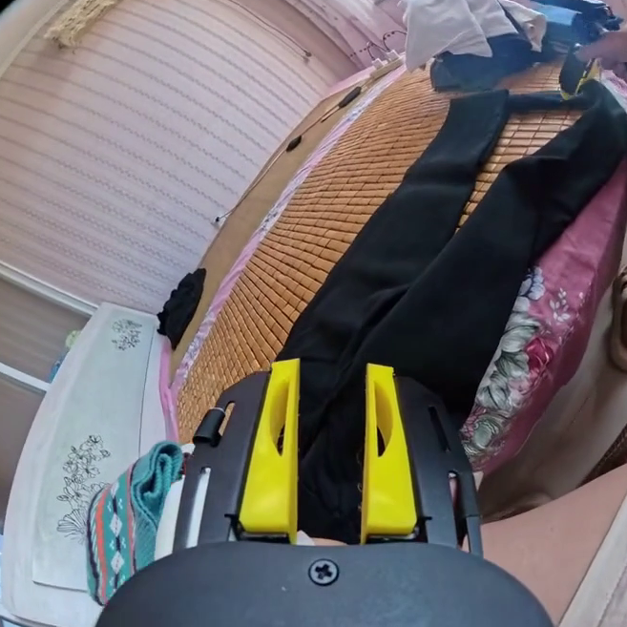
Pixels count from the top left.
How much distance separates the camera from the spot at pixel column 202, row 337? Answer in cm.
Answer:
130.1 cm
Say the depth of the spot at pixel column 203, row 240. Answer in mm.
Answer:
2385 mm
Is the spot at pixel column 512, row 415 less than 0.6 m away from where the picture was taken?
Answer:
yep
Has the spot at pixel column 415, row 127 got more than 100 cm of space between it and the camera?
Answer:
nope
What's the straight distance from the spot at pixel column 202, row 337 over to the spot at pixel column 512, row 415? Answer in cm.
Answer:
131.9 cm
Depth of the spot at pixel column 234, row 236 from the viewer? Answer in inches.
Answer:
67.9 in
